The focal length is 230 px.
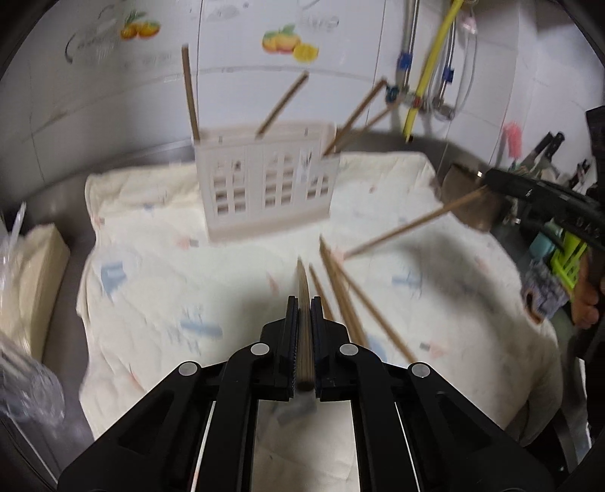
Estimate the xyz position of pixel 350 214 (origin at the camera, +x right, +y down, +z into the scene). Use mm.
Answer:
(76, -51, 388)

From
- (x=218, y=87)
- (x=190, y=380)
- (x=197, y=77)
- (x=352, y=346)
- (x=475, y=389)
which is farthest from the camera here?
(x=218, y=87)

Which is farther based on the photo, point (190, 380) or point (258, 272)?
point (258, 272)

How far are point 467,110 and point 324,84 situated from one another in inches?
17.57

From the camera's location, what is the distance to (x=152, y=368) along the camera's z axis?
16.6 cm

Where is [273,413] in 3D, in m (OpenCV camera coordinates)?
(-0.027, 0.144, 0.161)

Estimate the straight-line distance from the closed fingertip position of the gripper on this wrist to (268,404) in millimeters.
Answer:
114

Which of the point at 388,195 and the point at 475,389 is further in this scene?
the point at 388,195

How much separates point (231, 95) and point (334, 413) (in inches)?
17.08

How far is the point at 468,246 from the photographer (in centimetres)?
36.2

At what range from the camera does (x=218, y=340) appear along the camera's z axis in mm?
206

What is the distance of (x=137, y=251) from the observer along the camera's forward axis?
266 mm

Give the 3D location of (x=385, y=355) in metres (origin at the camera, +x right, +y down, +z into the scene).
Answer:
(0.082, 0.113, 0.209)

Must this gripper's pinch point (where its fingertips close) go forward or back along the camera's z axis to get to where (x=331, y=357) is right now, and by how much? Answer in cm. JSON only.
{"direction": "back", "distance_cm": 5.1}

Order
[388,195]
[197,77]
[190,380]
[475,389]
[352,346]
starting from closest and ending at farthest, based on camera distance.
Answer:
[190,380]
[352,346]
[475,389]
[197,77]
[388,195]

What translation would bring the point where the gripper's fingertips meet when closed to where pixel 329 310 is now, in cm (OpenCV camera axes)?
(2.7, 3.7, 11.6)

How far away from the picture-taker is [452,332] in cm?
22.9

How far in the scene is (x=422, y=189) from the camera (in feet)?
1.669

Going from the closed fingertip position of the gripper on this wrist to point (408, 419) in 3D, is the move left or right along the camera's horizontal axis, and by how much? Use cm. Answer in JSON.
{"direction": "right", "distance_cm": 3.4}

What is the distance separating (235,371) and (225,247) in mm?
252

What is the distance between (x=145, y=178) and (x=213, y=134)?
13.0cm

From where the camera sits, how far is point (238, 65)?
0.894 ft

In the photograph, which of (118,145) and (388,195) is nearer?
(118,145)

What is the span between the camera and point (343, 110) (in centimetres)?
39.9

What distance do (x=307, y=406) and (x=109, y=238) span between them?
13.84 inches

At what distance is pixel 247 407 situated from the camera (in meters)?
0.053

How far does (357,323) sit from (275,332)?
161 mm
